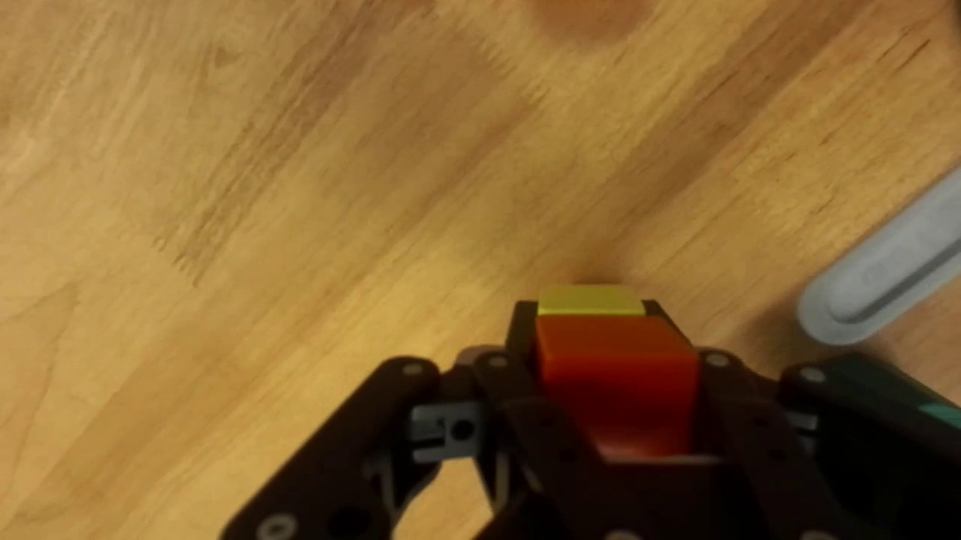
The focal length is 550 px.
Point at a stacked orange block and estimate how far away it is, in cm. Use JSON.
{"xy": [617, 376], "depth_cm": 12.4}
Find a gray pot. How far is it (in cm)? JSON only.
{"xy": [886, 263], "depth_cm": 17.5}
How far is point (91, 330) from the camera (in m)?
0.209
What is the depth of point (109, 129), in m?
0.191
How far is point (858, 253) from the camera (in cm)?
17.5
